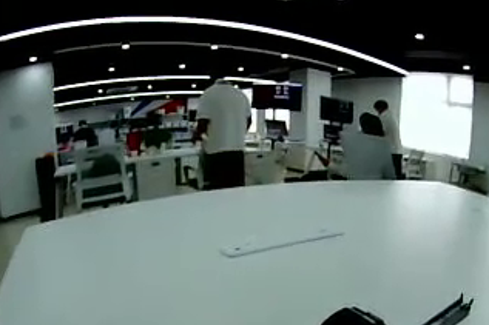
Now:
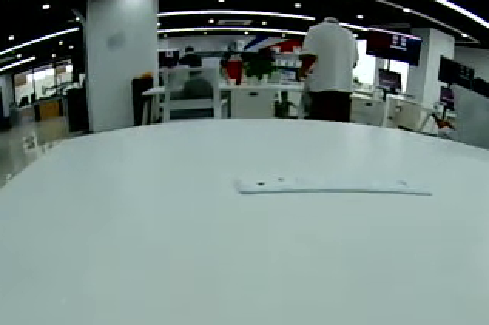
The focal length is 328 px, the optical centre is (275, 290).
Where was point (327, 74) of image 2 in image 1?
[220, 135]
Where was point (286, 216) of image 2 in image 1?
[273, 264]
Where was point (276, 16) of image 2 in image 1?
[161, 79]
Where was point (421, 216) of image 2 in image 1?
[349, 248]
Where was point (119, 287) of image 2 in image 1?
[207, 317]
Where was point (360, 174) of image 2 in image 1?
[298, 228]
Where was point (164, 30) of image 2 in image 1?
[57, 104]
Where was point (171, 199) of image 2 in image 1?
[191, 265]
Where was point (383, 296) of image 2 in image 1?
[348, 293]
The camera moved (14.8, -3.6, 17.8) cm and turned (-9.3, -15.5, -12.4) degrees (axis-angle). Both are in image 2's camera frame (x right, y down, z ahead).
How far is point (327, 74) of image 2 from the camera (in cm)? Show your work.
In image 1: (220, 135)
Lens distortion: too large to triangulate
Depth ≈ 243.4 cm
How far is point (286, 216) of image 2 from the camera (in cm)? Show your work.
In image 1: (273, 264)
Lens distortion: small
Corrected for the turn = (273, 264) rotated by (9.3, 15.5, 12.4) degrees = (377, 217)
Disparity in x = 377 - 286 = 91 px
Pixels from centre = 377 - 275 = 102 px
Depth = (focal length · move right - pixels from centre · move ahead) / disparity = (328 · 14.8 - 102 · 17.8) / 91 = (4854.4 - 1815.6) / 91 = 3038.8 / 91 = 33.4 cm
